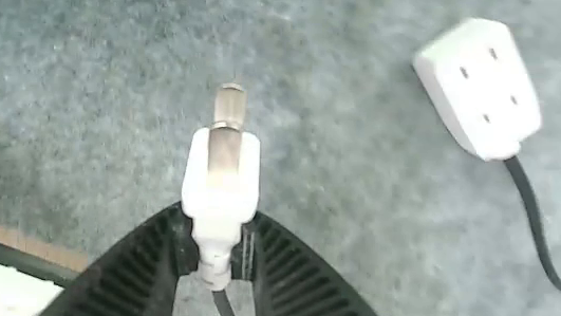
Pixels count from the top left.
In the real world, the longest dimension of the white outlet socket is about 5.8 centimeters.
